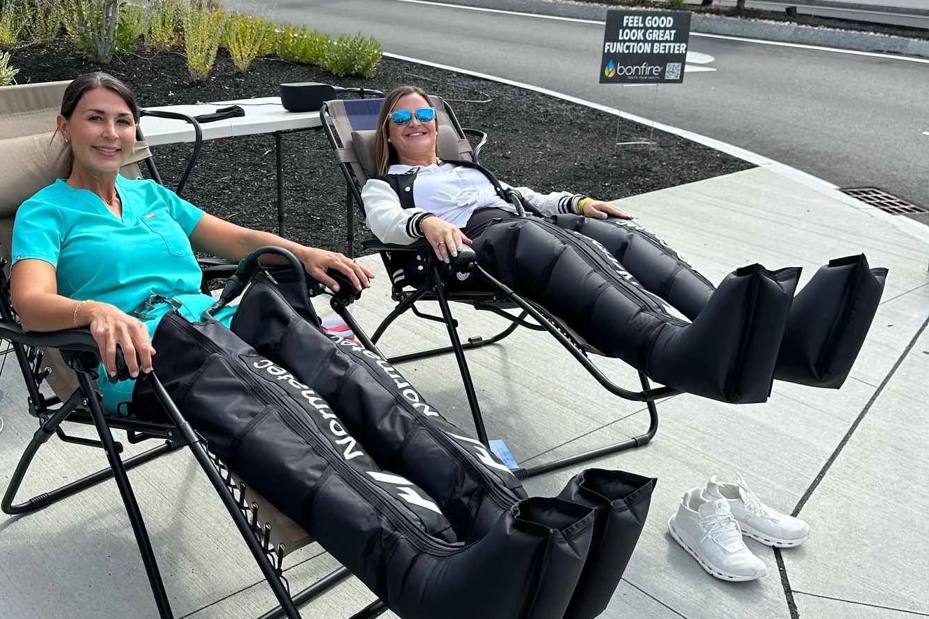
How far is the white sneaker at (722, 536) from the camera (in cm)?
258.8
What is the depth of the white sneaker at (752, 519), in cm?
266.6
